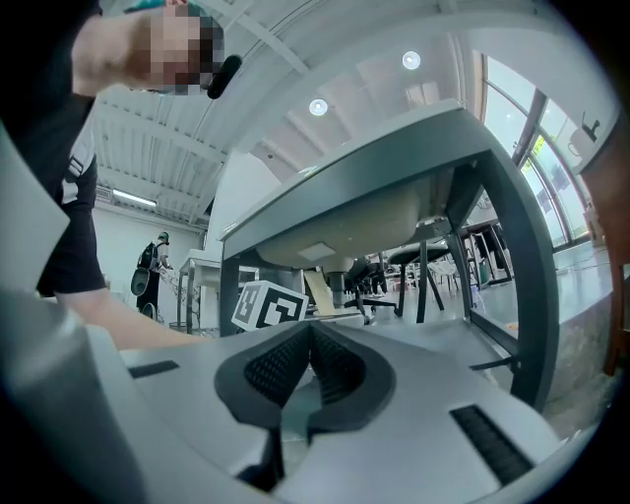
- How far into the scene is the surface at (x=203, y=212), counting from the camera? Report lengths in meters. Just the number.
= 3.271
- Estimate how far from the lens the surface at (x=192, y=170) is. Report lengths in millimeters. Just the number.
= 2253
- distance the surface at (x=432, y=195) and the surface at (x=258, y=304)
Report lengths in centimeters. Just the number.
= 41.4
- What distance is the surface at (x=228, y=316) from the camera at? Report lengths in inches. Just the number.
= 16.7
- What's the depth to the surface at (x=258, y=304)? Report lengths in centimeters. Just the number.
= 17.1
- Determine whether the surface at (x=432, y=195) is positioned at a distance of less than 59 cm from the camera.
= yep
